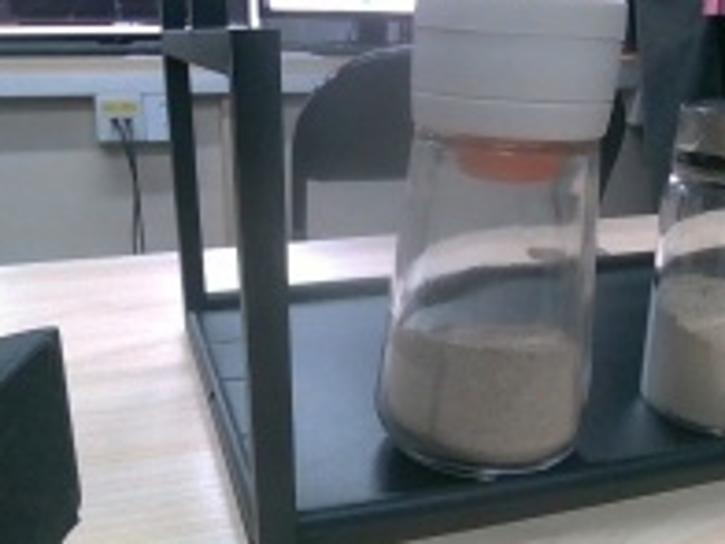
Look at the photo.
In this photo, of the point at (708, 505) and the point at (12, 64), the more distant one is the point at (12, 64).
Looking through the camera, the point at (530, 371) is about 28 cm away.
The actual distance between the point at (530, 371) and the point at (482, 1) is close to 12 cm.
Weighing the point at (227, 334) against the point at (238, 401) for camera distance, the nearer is the point at (238, 401).
